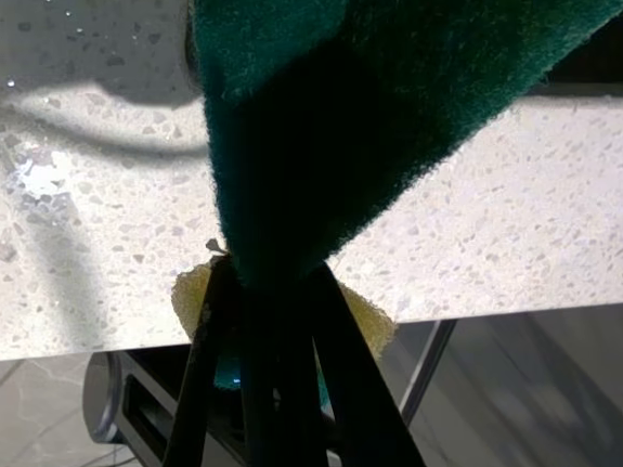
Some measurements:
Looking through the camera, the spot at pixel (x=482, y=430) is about 875 mm away.
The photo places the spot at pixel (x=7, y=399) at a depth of 1339 mm.
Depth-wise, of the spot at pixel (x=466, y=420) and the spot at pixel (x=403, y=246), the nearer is the spot at pixel (x=403, y=246).
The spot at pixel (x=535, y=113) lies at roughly 260 mm from the camera.
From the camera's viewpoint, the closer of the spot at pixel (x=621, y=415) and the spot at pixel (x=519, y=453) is the spot at pixel (x=621, y=415).
